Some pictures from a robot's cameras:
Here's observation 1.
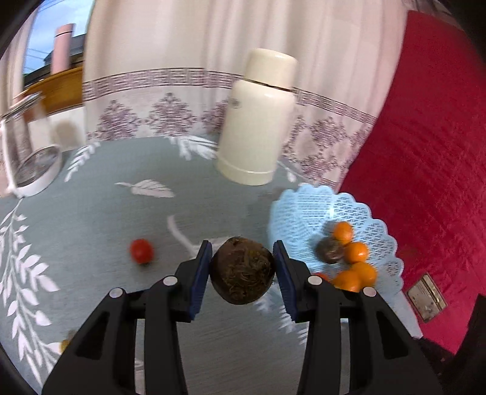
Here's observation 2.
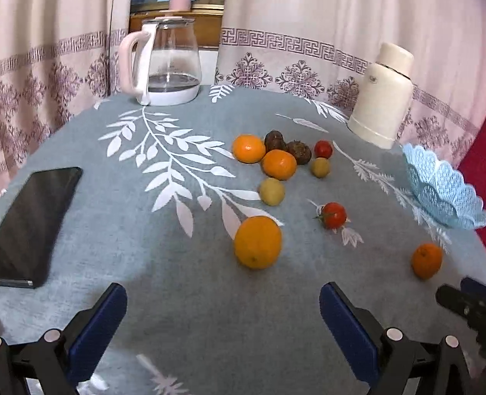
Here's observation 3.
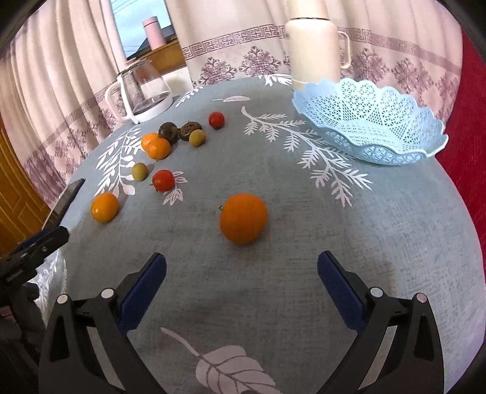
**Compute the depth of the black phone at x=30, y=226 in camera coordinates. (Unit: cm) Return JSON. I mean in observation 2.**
{"result_cm": 14.8}

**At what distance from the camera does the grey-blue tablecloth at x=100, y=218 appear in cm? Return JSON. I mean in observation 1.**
{"result_cm": 21.2}

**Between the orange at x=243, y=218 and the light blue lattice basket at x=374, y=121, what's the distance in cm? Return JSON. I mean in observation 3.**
{"result_cm": 26.9}

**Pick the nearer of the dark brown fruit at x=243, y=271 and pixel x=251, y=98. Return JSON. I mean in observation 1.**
{"result": "dark brown fruit at x=243, y=271"}

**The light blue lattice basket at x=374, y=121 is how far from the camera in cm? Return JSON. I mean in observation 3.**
{"result_cm": 22.5}

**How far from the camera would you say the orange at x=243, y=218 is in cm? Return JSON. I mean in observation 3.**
{"result_cm": 13.4}

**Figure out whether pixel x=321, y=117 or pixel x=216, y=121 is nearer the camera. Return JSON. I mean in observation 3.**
{"result": "pixel x=321, y=117"}

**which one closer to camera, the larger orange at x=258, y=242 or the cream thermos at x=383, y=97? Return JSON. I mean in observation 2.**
{"result": "larger orange"}

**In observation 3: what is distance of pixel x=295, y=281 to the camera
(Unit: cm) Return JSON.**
{"result_cm": 11.6}

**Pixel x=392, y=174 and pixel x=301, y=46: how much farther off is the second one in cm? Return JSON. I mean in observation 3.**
{"result_cm": 11.4}

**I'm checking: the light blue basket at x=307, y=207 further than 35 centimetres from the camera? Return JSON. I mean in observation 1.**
{"result": false}

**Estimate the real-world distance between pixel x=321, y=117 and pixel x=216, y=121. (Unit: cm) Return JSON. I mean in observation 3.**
{"result_cm": 16.8}

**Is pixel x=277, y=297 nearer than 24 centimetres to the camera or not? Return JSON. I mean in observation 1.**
{"result": true}

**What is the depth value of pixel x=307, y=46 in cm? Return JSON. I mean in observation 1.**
{"result_cm": 38.4}

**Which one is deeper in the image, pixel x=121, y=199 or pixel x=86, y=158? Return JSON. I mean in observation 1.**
{"result": "pixel x=86, y=158"}

